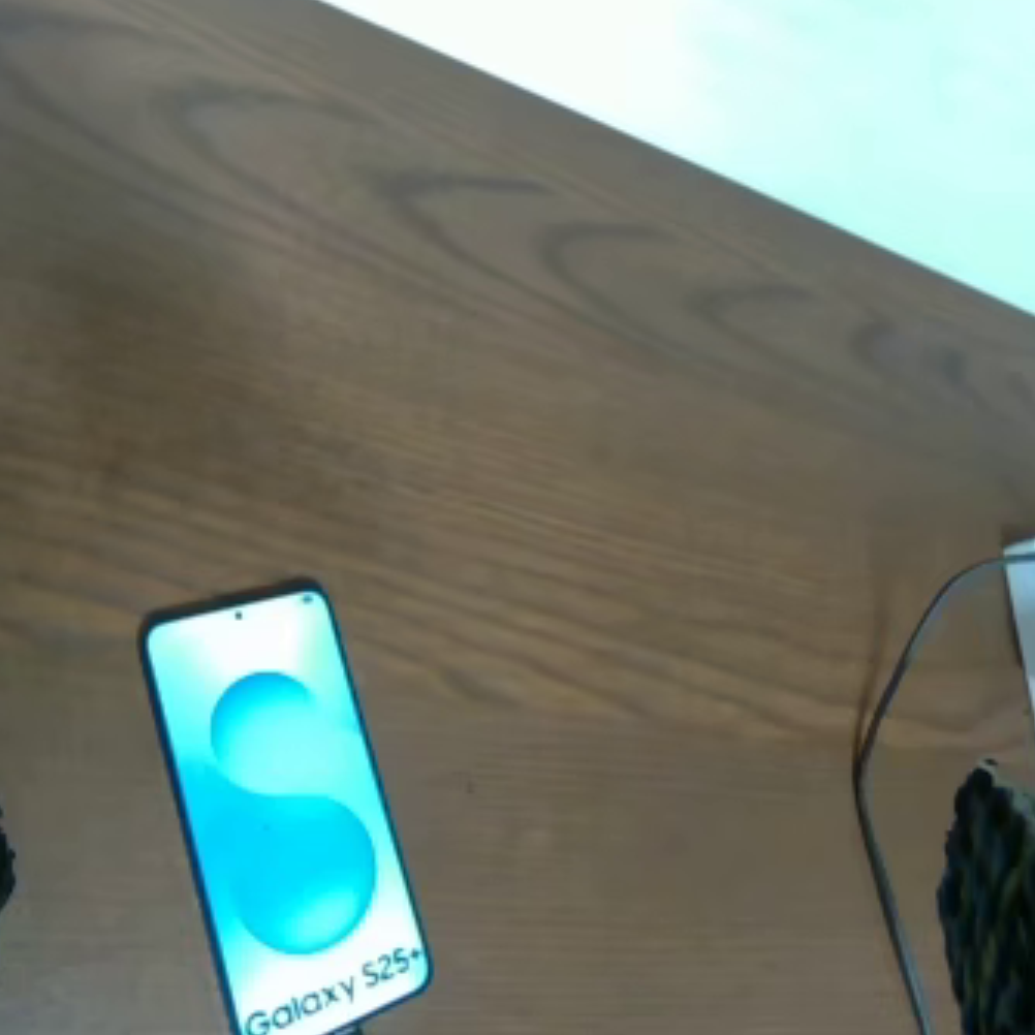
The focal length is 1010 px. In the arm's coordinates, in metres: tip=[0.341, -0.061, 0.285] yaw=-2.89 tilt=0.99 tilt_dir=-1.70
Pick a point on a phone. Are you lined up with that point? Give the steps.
Phone: pixel (295, 853)
Going straight down, the gripper lands at: (35, 911)
Error right in the image: about 0.084 m
Error up in the image: about 0.023 m
Image right, in the arm's axes = (cos(yaw), sin(yaw)) = (cos(-2.89), sin(-2.89)) = (-0.969, -0.249)
Image up, in the arm's axes = (-sin(yaw), cos(yaw)) = (0.249, -0.969)
Move = error right * image right + error up * image up = 0.084 * (-0.969, -0.249) + 0.023 * (0.249, -0.969) = (-0.076, -0.043) m
Goal = tip + move = (0.341, -0.061) + (-0.076, -0.043) = (0.265, -0.104) m
Distance to move = sqrt((-0.076)^2 + (-0.043)^2) = 0.087 m
Lined up (within 0.02 m)? 0.087 >= 0.02, so no
